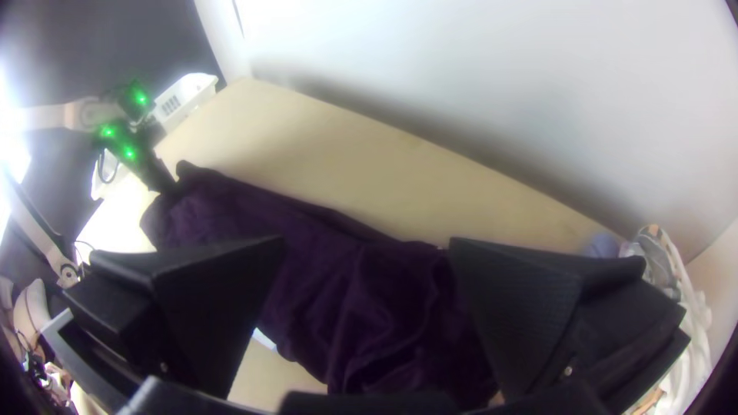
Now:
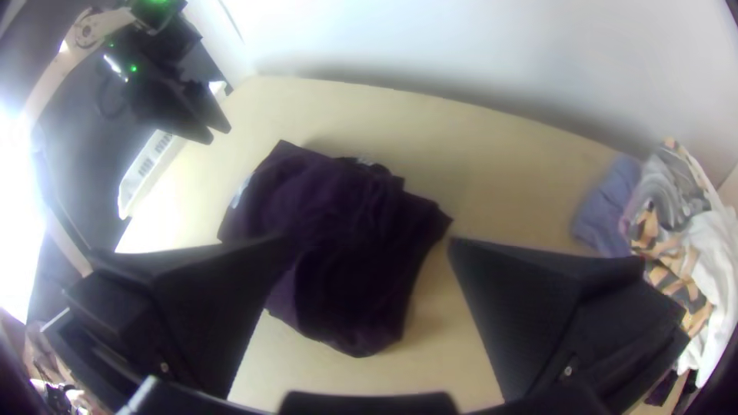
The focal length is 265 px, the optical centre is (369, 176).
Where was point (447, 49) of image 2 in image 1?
[447, 89]
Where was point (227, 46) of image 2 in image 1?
[227, 37]
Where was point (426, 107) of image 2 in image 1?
[416, 152]
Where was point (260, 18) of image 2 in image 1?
[265, 17]
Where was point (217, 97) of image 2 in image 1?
[205, 94]
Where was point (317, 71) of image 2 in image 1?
[310, 84]
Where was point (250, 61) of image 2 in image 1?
[247, 58]
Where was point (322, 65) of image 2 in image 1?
[317, 78]
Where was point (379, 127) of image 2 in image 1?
[364, 164]
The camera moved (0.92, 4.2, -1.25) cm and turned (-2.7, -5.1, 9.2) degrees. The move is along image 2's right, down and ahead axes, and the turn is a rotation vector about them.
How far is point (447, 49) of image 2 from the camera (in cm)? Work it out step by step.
Same point in image 1: (447, 89)
Lens distortion: too large to triangulate
Depth ≈ 54.6 cm
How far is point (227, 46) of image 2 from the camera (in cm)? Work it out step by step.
Same point in image 1: (227, 37)
Lens distortion: too large to triangulate
Depth ≈ 115.4 cm
